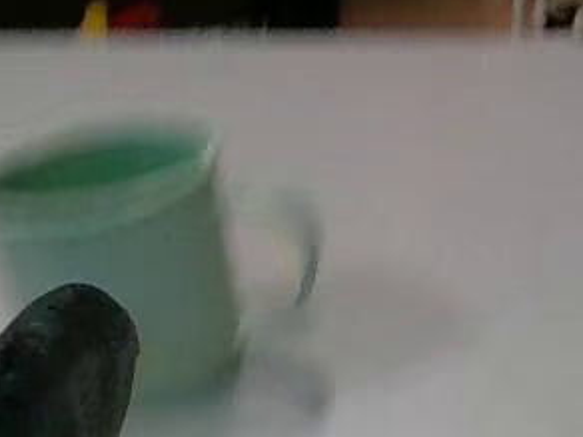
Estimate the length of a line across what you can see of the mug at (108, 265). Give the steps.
True size: about 6.9 cm
Edge pixels: (7, 280), (224, 249)
Size in pixels = sqrt((224 - 7)^2 + (280 - 249)^2) = 219 px
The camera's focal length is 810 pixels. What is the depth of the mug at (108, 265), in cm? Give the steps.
Distance from the camera = focal length * true size / size in pixels = 810 * 6.9 / 219 = 25.5 cm
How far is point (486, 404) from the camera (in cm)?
26.3
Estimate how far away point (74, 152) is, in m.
0.30
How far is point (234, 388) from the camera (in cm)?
28.5
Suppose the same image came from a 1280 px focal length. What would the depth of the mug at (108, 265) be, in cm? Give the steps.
Distance from the camera = focal length * true size / size in pixels = 1280 * 6.9 / 219 = 40.3 cm
